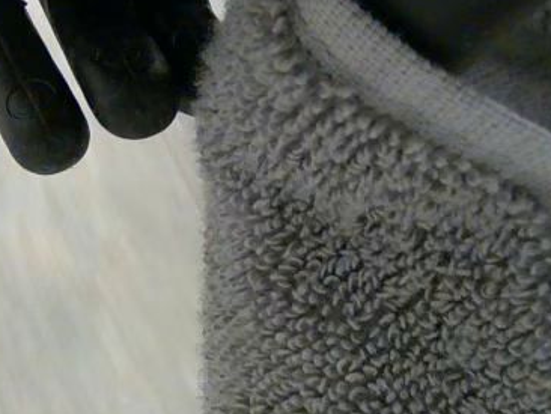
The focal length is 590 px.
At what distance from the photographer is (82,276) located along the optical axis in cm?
50.8

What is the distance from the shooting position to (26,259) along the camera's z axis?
492 millimetres

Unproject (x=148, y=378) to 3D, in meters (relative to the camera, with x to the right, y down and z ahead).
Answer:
(-0.110, 0.147, 0.511)

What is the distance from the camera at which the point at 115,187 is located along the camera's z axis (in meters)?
0.540

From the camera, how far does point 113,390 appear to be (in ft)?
1.629

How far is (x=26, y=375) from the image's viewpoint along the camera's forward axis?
1.547 ft

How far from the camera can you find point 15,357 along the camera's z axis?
0.471 m

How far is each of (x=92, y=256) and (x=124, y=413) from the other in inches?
5.28

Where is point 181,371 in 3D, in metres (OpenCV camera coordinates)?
(-0.083, 0.143, 0.525)

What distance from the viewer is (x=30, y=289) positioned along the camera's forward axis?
0.488 meters

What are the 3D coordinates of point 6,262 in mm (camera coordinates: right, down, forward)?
(-227, 47, 484)

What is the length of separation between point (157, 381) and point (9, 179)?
0.716 ft

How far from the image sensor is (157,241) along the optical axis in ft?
1.785

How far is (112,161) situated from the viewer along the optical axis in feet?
1.784
